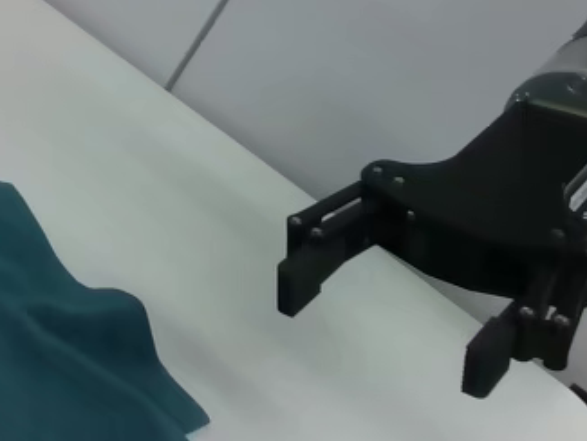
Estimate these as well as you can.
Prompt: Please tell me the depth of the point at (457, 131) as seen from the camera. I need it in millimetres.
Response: 836 mm

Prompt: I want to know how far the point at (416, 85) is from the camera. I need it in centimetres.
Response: 83.4 cm

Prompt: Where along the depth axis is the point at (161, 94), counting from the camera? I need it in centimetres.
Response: 84.8 cm

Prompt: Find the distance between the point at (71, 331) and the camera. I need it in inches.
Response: 19.5 in

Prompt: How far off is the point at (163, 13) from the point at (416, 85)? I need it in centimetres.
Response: 20.4 cm

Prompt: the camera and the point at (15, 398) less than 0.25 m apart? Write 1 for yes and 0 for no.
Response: 0

